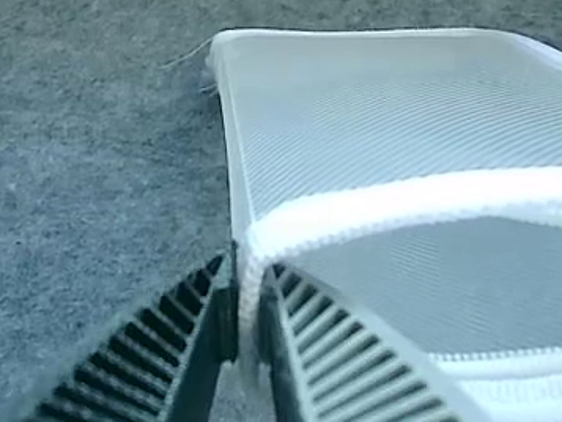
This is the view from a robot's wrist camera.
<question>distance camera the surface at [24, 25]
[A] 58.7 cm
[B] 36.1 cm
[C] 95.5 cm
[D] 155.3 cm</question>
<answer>[B]</answer>
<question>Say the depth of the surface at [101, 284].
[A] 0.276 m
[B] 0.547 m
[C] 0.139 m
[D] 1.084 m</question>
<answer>[A]</answer>
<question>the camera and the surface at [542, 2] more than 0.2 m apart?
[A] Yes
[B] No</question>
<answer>[A]</answer>
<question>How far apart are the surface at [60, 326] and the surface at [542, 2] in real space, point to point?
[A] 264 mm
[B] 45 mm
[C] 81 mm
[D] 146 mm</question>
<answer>[A]</answer>
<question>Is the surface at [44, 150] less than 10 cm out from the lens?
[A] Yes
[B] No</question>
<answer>[B]</answer>
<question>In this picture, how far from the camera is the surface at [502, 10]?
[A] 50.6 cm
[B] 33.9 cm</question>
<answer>[B]</answer>
